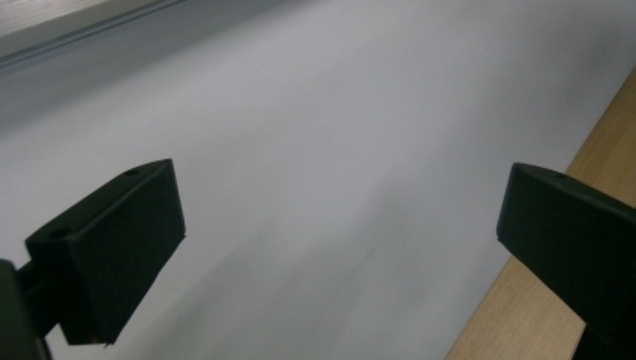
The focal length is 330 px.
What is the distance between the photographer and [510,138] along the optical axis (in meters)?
0.183

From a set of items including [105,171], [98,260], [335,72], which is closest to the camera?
[98,260]

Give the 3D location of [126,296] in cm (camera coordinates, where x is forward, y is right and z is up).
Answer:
(6.8, -4.0, -2.4)

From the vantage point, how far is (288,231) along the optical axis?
136 millimetres

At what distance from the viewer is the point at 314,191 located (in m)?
0.148

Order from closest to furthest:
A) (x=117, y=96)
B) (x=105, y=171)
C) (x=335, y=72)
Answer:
(x=105, y=171)
(x=117, y=96)
(x=335, y=72)

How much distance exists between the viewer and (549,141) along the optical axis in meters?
0.187

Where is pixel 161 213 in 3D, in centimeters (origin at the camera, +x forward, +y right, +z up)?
(8.2, -4.0, -0.8)

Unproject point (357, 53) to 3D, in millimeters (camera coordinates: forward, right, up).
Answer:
(206, 25, 80)

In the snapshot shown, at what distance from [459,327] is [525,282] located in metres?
0.039

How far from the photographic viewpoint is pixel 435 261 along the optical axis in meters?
0.138

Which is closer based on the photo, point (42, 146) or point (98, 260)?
point (98, 260)

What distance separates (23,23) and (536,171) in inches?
9.01

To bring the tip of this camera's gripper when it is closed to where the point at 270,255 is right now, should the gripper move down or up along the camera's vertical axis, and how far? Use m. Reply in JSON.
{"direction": "down", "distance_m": 0.028}

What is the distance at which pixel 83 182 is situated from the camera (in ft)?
0.448

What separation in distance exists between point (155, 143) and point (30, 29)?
0.290ft

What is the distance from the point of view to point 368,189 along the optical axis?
0.152 meters

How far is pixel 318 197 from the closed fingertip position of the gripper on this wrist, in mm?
37

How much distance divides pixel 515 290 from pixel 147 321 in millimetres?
144

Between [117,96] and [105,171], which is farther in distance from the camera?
[117,96]

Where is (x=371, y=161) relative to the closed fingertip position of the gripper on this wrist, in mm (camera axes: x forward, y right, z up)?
(50, 16, 11)

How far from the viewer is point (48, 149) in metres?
0.143

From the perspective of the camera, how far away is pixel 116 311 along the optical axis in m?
0.065

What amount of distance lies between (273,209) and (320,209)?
0.020 meters

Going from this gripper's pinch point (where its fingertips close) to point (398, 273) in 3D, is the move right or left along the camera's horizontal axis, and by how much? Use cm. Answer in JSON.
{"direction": "right", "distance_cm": 2.3}

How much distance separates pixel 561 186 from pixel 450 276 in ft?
0.249

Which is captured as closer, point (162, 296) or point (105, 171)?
point (162, 296)
